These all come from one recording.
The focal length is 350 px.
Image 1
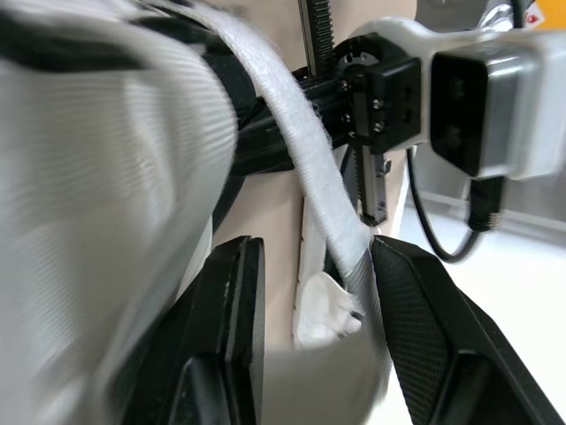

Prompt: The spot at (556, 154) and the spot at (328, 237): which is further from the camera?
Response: Farther: the spot at (556, 154)

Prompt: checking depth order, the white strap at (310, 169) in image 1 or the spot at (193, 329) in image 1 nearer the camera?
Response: The spot at (193, 329) in image 1.

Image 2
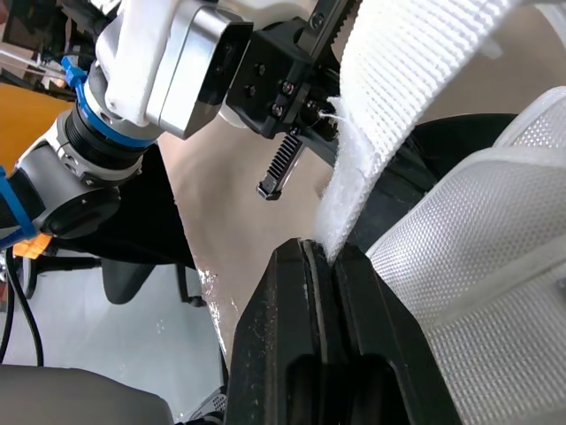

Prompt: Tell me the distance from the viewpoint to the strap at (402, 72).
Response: About 6.3 cm from the camera.

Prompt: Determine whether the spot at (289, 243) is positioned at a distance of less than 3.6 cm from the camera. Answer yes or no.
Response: no

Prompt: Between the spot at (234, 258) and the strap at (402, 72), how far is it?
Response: roughly 21.1 cm

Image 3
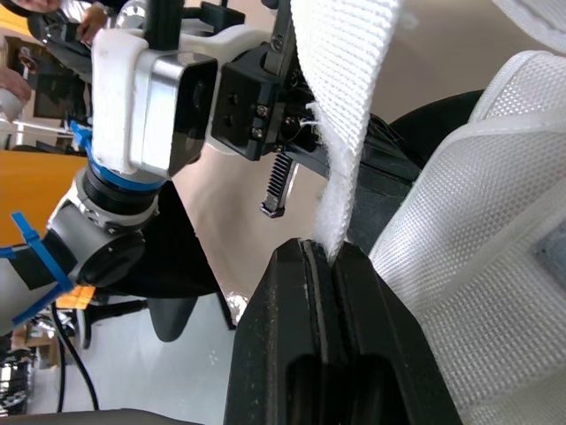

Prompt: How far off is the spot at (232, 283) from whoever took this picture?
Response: 28.7 cm from the camera.

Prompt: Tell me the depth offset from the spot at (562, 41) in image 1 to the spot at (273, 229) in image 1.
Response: About 16.0 cm further away.

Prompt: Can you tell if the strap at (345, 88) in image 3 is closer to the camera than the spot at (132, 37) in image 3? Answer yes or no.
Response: yes

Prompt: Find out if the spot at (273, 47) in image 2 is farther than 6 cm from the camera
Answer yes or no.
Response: yes

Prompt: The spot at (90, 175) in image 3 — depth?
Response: Around 24.0 cm.

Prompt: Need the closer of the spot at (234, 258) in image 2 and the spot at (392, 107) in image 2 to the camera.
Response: The spot at (392, 107) in image 2.

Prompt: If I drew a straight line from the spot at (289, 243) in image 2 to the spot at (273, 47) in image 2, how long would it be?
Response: It's about 8.8 cm.

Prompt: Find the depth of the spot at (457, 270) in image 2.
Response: Roughly 9.9 cm.

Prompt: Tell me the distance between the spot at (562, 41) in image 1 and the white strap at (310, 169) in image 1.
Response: 8.5 cm or so.

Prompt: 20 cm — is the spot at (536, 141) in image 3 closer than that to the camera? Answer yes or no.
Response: yes

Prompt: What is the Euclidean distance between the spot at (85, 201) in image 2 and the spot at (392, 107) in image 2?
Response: approx 24.9 cm

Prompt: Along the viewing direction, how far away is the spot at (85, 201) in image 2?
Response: It's 25.1 cm away.

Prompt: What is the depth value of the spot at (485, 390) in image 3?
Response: Depth: 7.2 cm.

